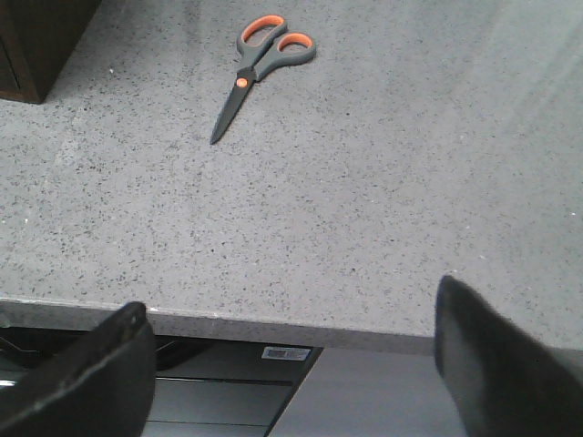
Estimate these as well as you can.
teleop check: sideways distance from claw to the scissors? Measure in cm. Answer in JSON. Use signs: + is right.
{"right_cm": -3.0}

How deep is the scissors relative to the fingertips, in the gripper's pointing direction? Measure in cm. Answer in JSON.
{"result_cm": 37.5}

